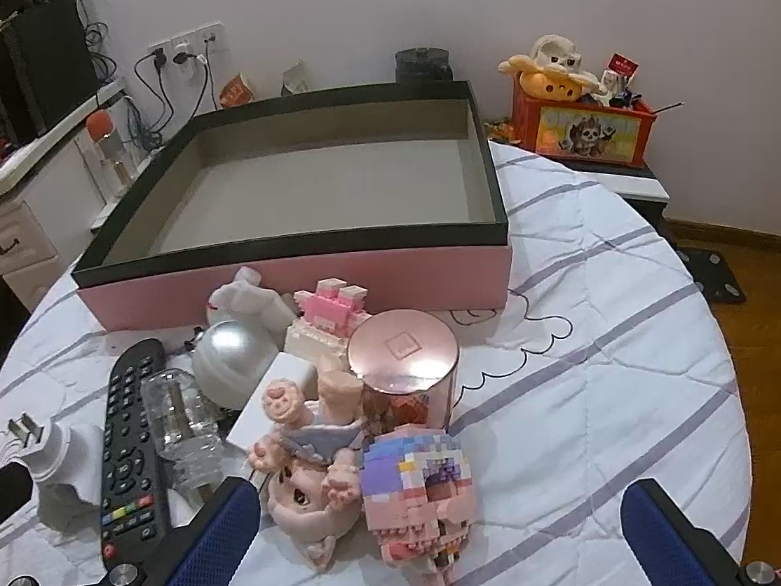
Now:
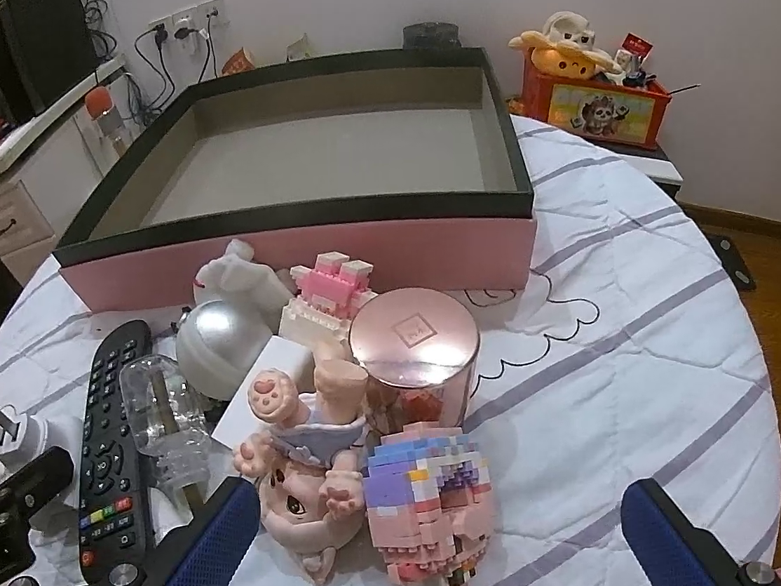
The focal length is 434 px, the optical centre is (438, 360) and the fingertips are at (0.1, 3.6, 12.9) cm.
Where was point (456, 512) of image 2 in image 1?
[440, 501]
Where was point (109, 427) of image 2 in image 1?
[129, 434]
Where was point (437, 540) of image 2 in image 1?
[423, 522]
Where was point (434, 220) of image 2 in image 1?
[420, 249]
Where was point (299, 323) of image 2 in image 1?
[303, 341]
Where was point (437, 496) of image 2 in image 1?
[423, 486]
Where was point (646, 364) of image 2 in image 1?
[615, 373]
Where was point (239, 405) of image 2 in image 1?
[253, 410]
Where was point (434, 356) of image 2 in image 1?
[421, 370]
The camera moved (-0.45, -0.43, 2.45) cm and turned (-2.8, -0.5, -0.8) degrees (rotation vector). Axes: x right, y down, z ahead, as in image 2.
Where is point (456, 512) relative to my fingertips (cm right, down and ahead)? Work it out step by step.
Match in image 1: (440, 501)
Lens distortion: small
With the camera's turn undone = (440, 501) rotated by (2.8, 0.5, 0.8) degrees = (442, 478)
Parallax in y = 478 − 512 = -34 px
Pixels from centre = 478 − 360 = 118 px
Depth = (focal length × move down − pixels from centre × move ahead) / parallax = (434 × (-0.43) − 118 × 2.45) / (-34) = (-186.62 − 289.1) / (-34) = -475.72 / (-34) = 14.0 cm
Right of the camera ≈ 0.6 cm
Down from the camera ≈ 5.1 cm
From the fingertips = (right, down, depth) − fingertips = (0.6, 5.1, 14.0) − (0.1, 3.6, 12.9) = (0.5, 1.5, 1.1) cm
If I closed now, would that point be between the fingertips? maybe
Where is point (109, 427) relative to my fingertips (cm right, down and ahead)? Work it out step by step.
Match in image 1: (129, 434)
Lens distortion: too large to triangulate
Depth ≈ 16.0 cm
Right of the camera ≈ -15.6 cm
Down from the camera ≈ 3.2 cm
From the fingertips = (right, down, depth) − fingertips = (-15.6, 3.2, 16.0) − (0.1, 3.6, 12.9) = (-15.7, -0.4, 3.1) cm
If I closed now, would that point be between the fingertips? no
